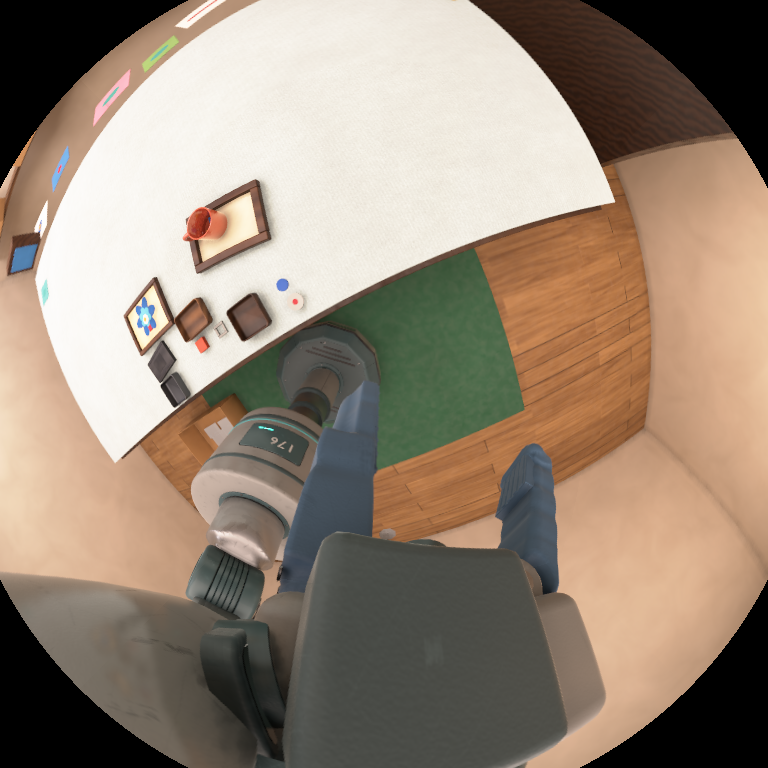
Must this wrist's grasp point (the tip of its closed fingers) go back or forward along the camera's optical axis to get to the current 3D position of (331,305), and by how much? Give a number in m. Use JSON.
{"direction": "forward", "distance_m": 0.398}

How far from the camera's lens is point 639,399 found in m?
1.477

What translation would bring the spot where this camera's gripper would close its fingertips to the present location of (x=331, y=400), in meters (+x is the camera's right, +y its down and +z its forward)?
(-0.204, 0.052, 0.876)

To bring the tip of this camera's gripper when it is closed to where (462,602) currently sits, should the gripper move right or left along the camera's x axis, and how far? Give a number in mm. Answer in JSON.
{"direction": "right", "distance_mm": 16}

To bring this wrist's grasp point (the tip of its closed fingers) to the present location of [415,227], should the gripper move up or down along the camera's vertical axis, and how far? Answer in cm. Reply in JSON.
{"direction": "up", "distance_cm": 34.3}

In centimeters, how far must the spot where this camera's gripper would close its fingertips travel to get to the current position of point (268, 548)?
43.0

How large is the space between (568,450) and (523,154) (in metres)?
2.027

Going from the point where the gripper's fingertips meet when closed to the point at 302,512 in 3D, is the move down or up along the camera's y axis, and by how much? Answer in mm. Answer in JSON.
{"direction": "down", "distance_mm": 18}

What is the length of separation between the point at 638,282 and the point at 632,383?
809mm

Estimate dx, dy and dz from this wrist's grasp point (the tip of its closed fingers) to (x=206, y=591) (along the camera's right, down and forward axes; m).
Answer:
(-0.276, 0.317, 0.099)

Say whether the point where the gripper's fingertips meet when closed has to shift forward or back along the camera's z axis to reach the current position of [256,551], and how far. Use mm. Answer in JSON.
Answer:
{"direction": "forward", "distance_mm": 217}

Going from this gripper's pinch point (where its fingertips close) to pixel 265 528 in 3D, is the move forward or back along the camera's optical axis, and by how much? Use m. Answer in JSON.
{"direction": "forward", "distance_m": 0.255}

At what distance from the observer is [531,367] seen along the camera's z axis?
4.558 ft

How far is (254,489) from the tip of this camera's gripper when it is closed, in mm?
408

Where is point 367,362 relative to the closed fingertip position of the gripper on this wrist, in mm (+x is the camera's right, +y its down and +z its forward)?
(-69, -113, 1041)

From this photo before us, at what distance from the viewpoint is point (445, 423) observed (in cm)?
153.6

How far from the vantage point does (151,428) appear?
712mm

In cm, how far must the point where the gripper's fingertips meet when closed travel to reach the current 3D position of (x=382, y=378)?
127.1

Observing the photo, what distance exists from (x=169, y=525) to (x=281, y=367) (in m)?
2.251

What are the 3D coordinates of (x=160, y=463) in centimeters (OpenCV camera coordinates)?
(-222.9, 79.3, 182.7)
